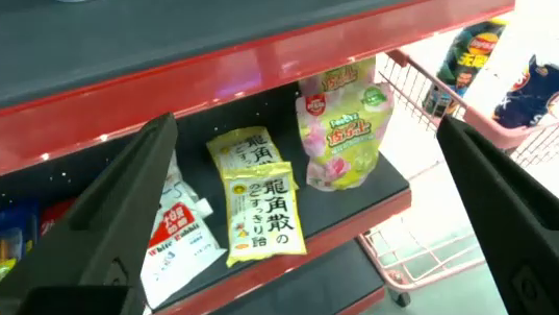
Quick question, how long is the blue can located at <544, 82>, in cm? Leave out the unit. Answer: 9.9
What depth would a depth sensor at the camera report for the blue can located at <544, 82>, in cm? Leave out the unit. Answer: 46.2
